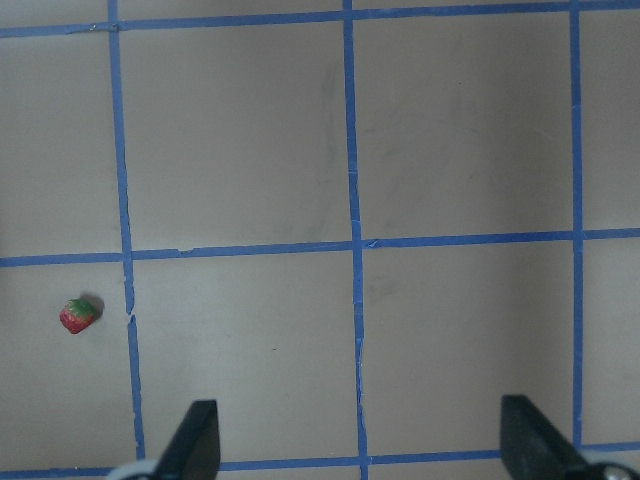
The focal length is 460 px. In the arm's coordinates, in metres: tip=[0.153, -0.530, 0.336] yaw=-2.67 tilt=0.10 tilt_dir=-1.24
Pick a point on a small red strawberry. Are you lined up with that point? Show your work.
Small red strawberry: pixel (78, 314)
Where the gripper would land: (332, 294)
Gap right in the image ≈ -0.257 m
Gap up in the image ≈ -0.011 m
Image right, in the arm's axes = (cos(yaw), sin(yaw)) = (cos(-2.67), sin(-2.67)) = (-0.891, -0.454)
Image up, in the arm's axes = (-sin(yaw), cos(yaw)) = (0.454, -0.891)
Move = gap right * image right + gap up * image up = -0.257 * (-0.891, -0.454) + (-0.011) * (0.454, -0.891) = (0.224, 0.126) m
Goal = tip + move = (0.153, -0.530) + (0.224, 0.126) = (0.377, -0.404) m
Distance to move = sqrt(0.224^2 + 0.126^2) = 0.257 m
Lined up (within 0.02 m)? 0.257 >= 0.02, so no
